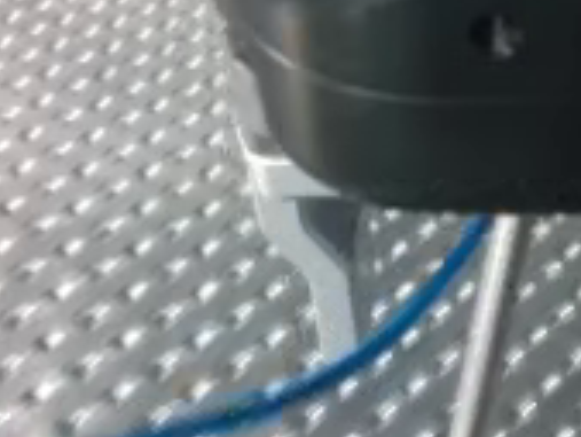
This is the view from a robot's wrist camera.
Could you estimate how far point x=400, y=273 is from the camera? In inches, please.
13.1 inches
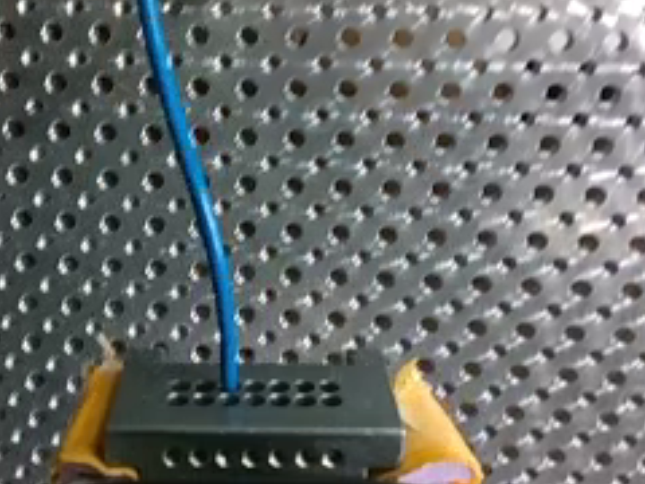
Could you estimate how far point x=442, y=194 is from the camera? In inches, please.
13.6 inches
